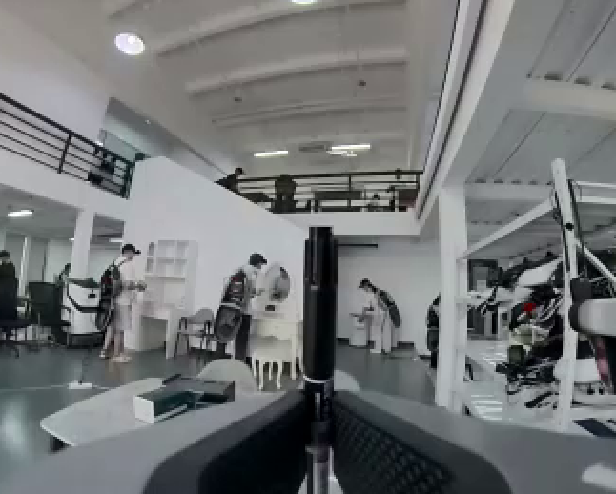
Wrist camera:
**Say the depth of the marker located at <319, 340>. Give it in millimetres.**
98 mm.

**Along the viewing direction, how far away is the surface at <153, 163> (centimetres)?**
540.8 cm.

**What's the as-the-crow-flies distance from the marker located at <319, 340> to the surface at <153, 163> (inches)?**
253.1 in.

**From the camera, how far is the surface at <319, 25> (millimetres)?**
4814 mm.

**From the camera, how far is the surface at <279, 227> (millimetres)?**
4617 mm.

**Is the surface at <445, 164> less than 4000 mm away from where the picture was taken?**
Yes.

